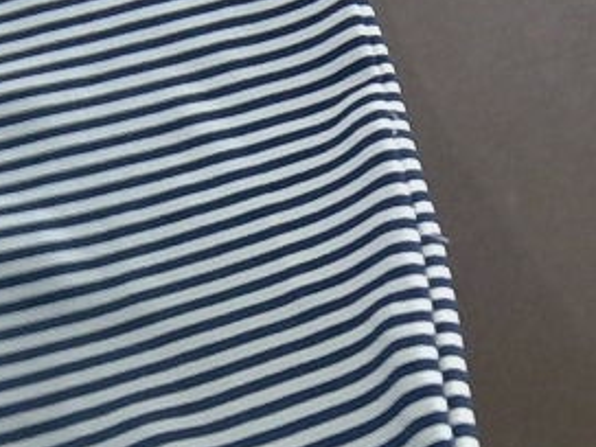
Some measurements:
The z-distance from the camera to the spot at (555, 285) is 9.0 in.
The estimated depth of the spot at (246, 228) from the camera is 9.7 in.
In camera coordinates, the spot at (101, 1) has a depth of 11.2 in.
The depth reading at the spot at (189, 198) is 10.0 in.
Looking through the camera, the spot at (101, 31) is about 11.1 in away.
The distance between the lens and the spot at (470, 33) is 10.1 in.
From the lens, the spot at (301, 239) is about 9.5 in away.
